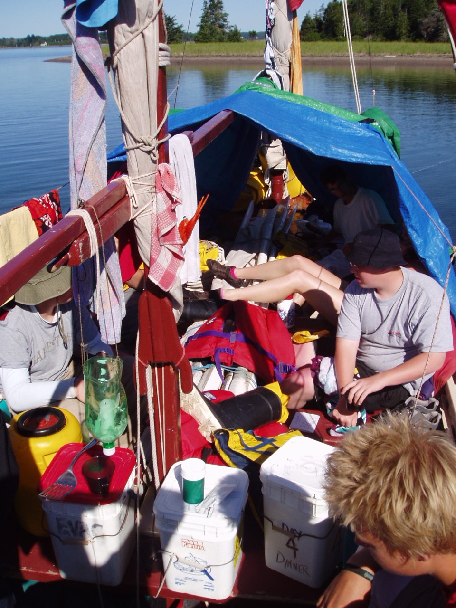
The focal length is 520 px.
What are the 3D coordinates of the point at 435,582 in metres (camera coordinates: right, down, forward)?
(0.61, 0.82, 1.52)

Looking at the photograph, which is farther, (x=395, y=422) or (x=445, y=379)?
(x=445, y=379)

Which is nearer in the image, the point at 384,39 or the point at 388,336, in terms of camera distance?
the point at 388,336

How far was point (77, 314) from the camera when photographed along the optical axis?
116 inches

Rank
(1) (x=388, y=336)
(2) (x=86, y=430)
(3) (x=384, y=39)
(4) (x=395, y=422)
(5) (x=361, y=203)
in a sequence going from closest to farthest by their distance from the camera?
(4) (x=395, y=422)
(2) (x=86, y=430)
(1) (x=388, y=336)
(5) (x=361, y=203)
(3) (x=384, y=39)

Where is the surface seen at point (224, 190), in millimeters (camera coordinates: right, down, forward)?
(-43, -1402, 6431)

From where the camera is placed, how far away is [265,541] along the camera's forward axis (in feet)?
6.99

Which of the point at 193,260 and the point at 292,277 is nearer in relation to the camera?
the point at 193,260

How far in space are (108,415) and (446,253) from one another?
9.79ft

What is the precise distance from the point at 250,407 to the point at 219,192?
160 inches

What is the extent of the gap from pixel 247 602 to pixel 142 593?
47cm

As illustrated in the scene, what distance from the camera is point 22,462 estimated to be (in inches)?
84.7

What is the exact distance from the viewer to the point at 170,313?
210cm

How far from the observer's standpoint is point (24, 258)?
5.15ft

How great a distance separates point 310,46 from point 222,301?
43.5m

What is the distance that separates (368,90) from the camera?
2454 centimetres

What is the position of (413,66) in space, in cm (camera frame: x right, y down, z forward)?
(1223, -1563, 3434)

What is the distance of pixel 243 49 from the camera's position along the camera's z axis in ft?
150

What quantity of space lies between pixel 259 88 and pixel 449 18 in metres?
2.73

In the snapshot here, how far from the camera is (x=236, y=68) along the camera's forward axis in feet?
129

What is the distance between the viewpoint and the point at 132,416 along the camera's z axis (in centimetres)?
285

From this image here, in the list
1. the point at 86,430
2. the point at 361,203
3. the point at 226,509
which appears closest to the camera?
the point at 226,509

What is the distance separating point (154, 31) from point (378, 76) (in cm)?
3179
